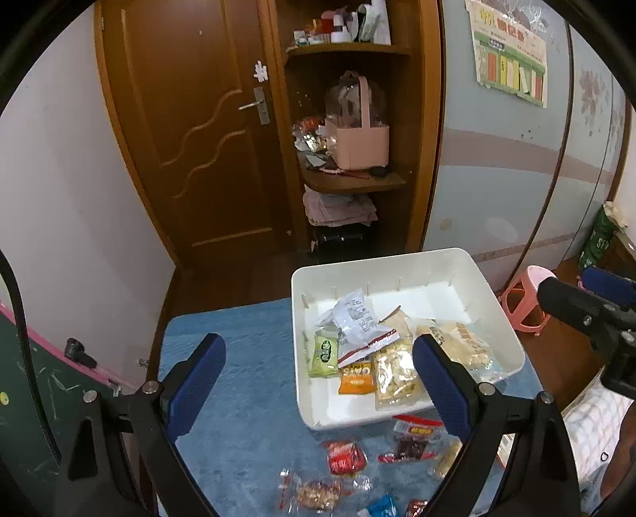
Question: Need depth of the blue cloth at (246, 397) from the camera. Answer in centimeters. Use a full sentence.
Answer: The estimated depth of the blue cloth at (246, 397) from the camera is 32.9 centimeters.

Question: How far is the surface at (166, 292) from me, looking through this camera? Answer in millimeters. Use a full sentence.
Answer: Looking through the camera, the surface at (166, 292) is about 1311 millimeters away.

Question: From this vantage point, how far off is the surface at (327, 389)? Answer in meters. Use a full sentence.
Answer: From where the picture was taken, the surface at (327, 389) is about 0.331 meters away.

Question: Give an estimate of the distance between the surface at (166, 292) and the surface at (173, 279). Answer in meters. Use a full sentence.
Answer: The surface at (173, 279) lies at a distance from the surface at (166, 292) of about 0.119 meters.

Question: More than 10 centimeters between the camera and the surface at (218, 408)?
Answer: yes

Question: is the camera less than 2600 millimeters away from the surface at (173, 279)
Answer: yes

